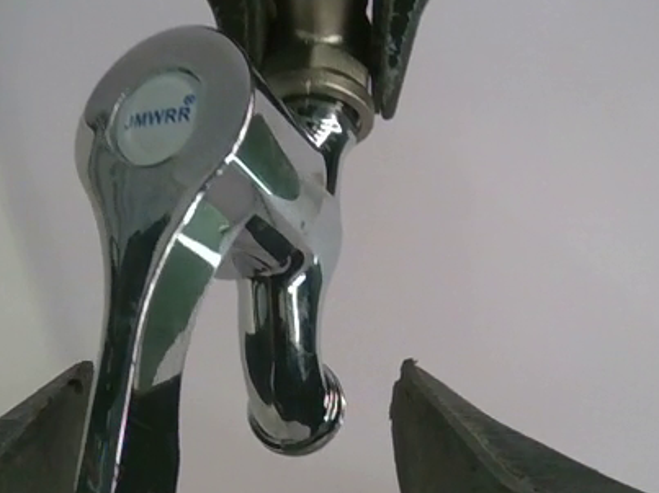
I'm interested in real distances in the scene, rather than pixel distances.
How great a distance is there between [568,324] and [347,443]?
23.2cm

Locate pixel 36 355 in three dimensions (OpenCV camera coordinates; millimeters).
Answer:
(-282, 104, 646)

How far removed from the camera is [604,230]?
0.667 m

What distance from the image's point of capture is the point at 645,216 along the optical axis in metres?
0.664

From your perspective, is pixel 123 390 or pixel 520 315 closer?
pixel 123 390

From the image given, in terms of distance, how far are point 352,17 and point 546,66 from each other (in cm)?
59.7

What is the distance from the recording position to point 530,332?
0.664 metres

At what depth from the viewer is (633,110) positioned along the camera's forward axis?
67.5 centimetres

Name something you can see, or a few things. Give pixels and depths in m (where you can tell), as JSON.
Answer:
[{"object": "shiny chrome water faucet", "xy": [185, 234]}, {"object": "curved spout", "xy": [291, 381], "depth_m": 0.129}]

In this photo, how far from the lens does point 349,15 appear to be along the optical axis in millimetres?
134

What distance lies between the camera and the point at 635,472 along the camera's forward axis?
2.087 feet

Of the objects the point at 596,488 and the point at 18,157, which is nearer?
the point at 596,488

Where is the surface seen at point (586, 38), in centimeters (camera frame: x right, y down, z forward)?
(23.1, -18.9, 68.6)

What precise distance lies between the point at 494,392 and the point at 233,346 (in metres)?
0.252

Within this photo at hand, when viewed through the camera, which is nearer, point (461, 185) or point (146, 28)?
point (461, 185)

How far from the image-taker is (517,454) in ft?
0.319

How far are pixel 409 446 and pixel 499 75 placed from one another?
605 mm

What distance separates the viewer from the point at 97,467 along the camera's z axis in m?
0.086
